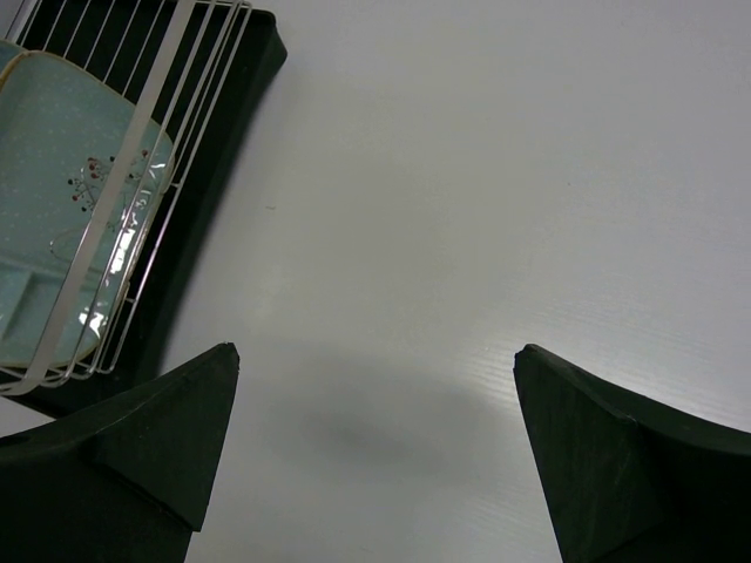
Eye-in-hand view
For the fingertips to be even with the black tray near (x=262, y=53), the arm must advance 37.5 centimetres.
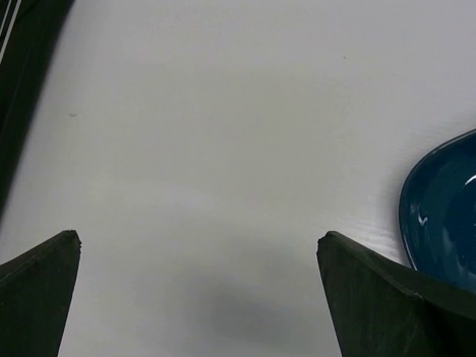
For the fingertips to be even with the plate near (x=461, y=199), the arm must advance 7.9 centimetres.
